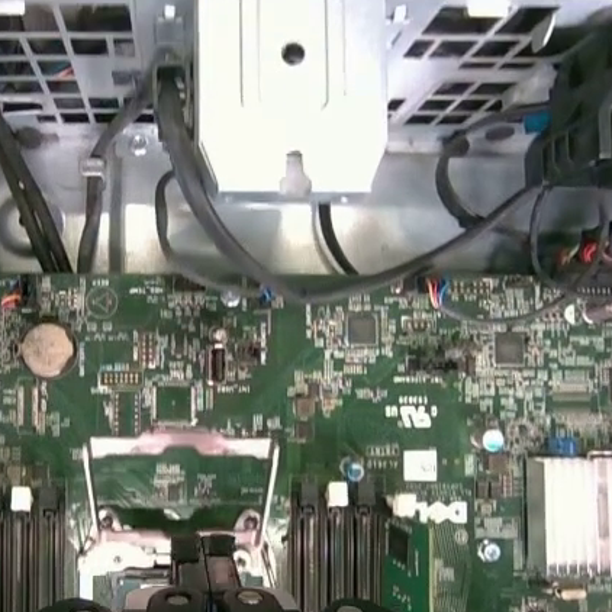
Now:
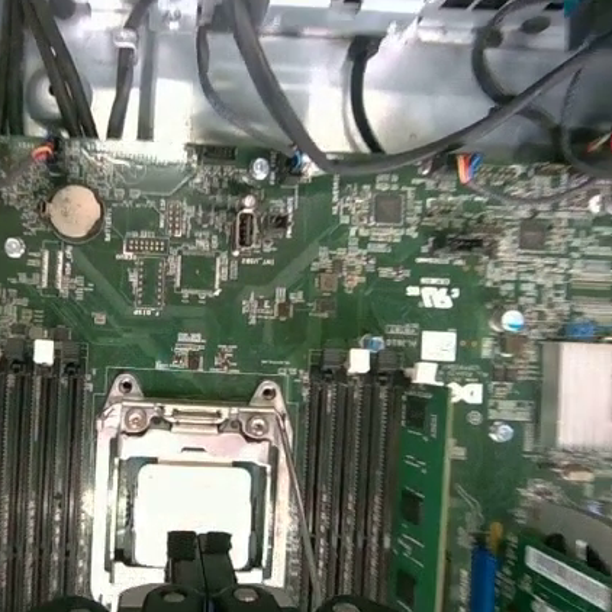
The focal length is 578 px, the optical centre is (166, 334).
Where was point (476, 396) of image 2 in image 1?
[461, 515]
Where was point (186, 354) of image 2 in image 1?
[165, 486]
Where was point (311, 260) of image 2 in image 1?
[286, 385]
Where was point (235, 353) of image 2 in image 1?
[215, 482]
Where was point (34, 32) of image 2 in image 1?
[2, 166]
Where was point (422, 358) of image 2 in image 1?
[405, 480]
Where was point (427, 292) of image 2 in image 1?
[405, 411]
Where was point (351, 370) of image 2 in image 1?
[331, 504]
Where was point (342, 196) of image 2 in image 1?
[316, 319]
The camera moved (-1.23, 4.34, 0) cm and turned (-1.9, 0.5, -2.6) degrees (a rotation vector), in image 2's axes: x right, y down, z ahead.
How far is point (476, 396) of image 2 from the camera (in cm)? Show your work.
In image 1: (461, 515)
Lens distortion: small
Without the rotation = (461, 515) rotated by (1.9, -0.5, 2.6) degrees = (444, 506)
Disparity in y = 506 - 396 = 110 px
Pixels from centre = 506 - 334 = 172 px
Depth = (focal length · move down - pixels from centre · move ahead) / disparity = (578 · 4.34 - 172 · 0) / 110 = (2508.52 - 0) / 110 = 2508.52 / 110 = 22.8 cm
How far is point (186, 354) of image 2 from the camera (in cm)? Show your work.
In image 1: (165, 486)
Lens distortion: small
Without the rotation = (165, 486) rotated by (1.9, -0.5, 2.6) degrees = (154, 465)
Disparity in y = 465 - 354 = 111 px
Pixels from centre = 465 - 334 = 131 px
Depth = (focal length · move down - pixels from centre · move ahead) / disparity = (578 · 4.34 - 131 · 0) / 111 = (2508.52 - 0) / 111 = 2508.52 / 111 = 22.6 cm
